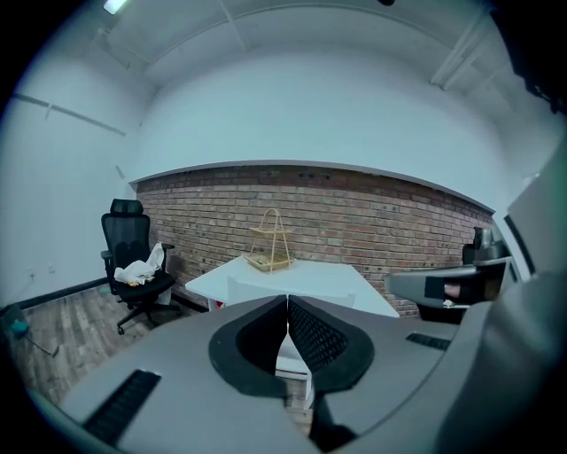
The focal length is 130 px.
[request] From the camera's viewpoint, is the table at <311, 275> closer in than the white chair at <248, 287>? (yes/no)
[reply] no
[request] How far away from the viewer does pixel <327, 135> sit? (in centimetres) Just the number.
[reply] 74.8
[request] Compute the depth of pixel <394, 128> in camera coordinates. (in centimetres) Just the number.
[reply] 65.7
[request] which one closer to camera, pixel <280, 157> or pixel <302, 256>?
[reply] pixel <280, 157>
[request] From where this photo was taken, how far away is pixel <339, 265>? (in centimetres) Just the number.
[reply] 88.4
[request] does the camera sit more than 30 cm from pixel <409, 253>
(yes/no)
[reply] yes
